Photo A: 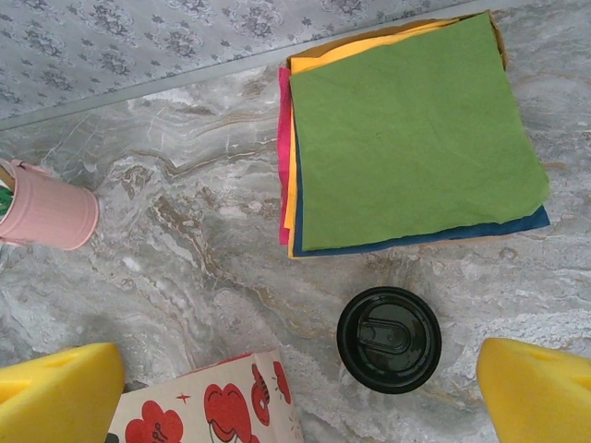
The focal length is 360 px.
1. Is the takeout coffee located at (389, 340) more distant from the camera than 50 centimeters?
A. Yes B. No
B.
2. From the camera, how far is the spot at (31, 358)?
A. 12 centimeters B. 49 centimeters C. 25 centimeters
B.
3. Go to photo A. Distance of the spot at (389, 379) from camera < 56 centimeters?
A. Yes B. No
A.
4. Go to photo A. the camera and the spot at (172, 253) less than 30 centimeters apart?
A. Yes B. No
B.
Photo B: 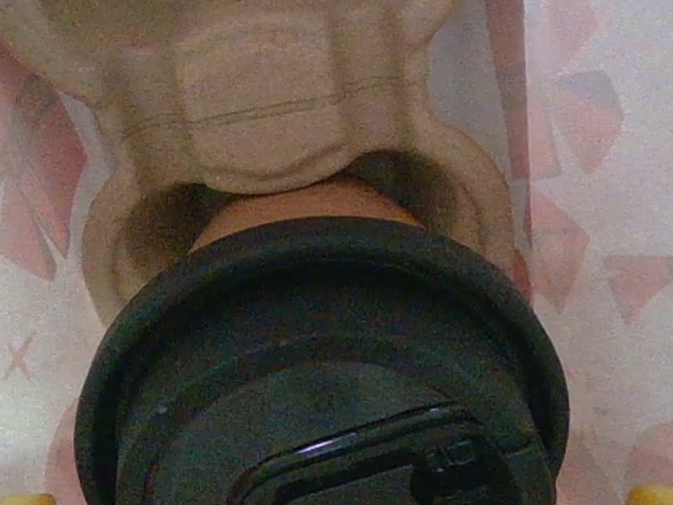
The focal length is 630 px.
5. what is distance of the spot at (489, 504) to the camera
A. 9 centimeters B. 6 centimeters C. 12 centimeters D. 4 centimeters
A.
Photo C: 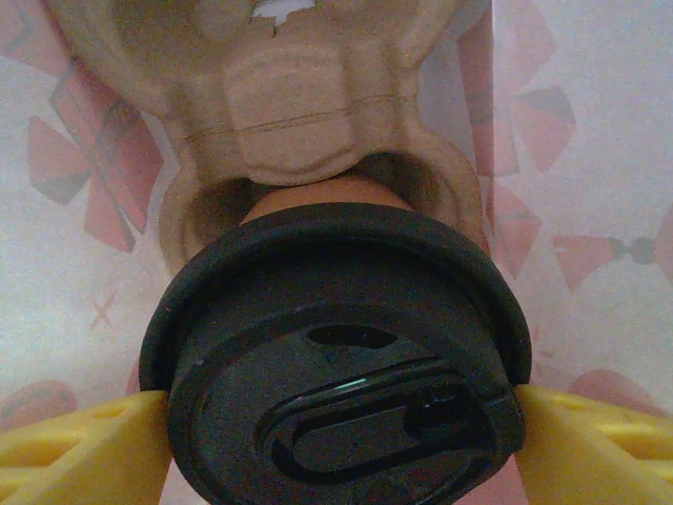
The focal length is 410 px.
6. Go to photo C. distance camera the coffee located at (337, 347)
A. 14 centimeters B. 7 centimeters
B.
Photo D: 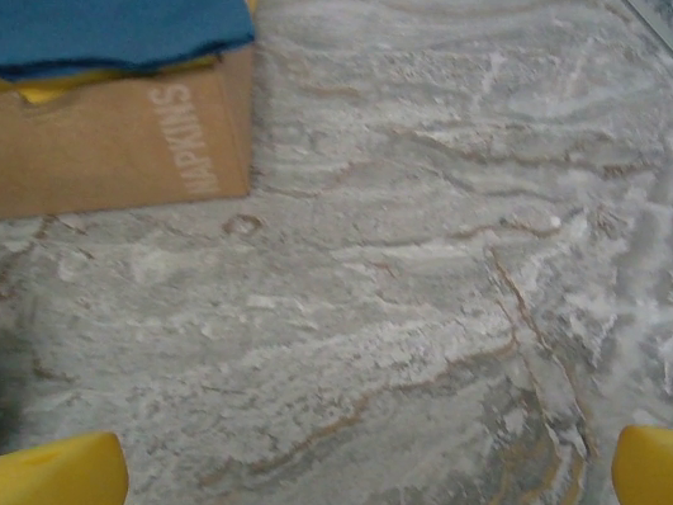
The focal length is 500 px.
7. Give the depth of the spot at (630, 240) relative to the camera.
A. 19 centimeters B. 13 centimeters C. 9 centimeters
A.
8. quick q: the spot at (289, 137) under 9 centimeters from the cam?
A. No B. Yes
A.
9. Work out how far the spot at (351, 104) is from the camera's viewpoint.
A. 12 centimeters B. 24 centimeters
B.
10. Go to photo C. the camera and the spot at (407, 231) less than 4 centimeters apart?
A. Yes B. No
B.
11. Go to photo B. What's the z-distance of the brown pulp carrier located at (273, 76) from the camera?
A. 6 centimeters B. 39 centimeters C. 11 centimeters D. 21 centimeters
C.
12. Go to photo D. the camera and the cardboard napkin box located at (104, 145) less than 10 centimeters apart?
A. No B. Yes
A.
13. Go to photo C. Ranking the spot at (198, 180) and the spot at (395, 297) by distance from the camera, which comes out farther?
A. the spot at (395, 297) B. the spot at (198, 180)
B.
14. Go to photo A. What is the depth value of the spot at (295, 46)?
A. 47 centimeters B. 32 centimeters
A.
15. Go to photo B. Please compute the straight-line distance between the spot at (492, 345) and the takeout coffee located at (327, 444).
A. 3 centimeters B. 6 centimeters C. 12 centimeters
A.
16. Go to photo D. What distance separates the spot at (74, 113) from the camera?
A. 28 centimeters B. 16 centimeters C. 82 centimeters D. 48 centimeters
B.
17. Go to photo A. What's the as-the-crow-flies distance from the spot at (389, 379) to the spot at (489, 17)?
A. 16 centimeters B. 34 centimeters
B.
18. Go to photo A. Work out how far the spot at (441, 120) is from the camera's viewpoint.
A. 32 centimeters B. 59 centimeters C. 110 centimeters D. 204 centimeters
A.
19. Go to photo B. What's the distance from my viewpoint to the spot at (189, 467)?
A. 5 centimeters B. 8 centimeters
B.
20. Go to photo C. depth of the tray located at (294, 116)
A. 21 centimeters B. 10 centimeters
B.
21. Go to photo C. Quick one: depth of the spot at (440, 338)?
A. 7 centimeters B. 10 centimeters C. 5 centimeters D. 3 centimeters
A.
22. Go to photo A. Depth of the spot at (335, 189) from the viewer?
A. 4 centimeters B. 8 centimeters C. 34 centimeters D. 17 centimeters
C.
